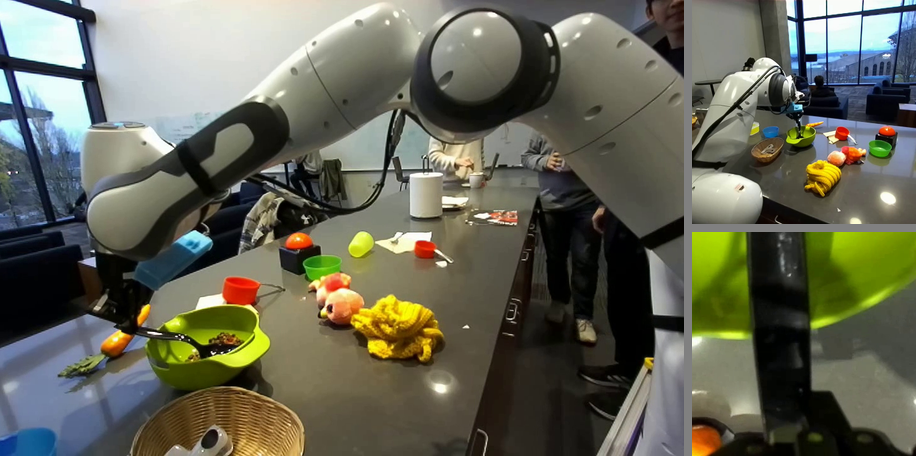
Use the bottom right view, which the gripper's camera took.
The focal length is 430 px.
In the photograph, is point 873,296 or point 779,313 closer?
point 779,313

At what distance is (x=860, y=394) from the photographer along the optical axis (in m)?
0.305

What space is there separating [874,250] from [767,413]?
0.075 metres

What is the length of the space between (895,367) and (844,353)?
0.035m

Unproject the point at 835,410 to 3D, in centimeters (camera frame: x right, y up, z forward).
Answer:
(1.0, -2.3, 15.1)

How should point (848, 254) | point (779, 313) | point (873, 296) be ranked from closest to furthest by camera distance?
point (779, 313) → point (873, 296) → point (848, 254)

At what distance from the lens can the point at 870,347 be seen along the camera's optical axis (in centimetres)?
28.3

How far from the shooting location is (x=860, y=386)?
0.987 ft

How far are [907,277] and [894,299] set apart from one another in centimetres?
11.2

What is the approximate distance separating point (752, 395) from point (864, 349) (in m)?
0.083

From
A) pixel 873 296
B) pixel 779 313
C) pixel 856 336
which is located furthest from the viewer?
pixel 856 336

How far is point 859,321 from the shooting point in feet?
0.895

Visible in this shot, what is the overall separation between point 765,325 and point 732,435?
0.680 feet

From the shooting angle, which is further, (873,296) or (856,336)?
(856,336)

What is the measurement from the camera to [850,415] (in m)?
0.316

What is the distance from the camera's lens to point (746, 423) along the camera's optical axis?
0.320 metres

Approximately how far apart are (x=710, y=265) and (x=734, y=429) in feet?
0.518

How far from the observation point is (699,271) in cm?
20.0

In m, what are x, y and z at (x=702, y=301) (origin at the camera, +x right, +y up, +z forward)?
(-0.044, 0.019, 0.186)

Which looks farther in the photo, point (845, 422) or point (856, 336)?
point (856, 336)

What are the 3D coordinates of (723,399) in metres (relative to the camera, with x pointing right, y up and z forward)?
(-0.058, -0.040, 0.307)

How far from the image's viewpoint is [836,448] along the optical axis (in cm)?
12.4

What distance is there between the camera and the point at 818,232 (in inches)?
7.83
